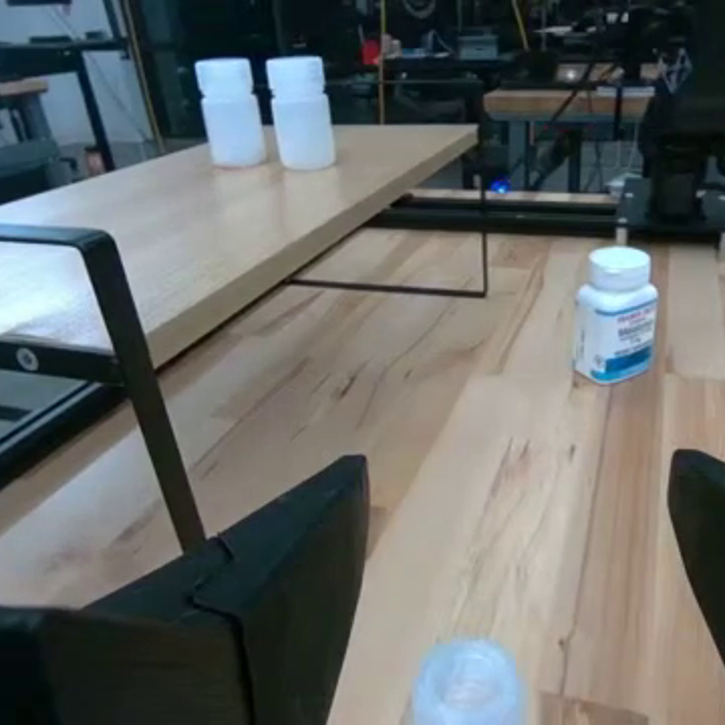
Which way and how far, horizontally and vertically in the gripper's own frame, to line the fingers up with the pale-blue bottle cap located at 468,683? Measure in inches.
left by 0.3; down by 3.7
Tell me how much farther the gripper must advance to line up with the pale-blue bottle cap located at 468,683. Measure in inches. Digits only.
1.9
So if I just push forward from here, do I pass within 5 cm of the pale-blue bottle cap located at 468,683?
No
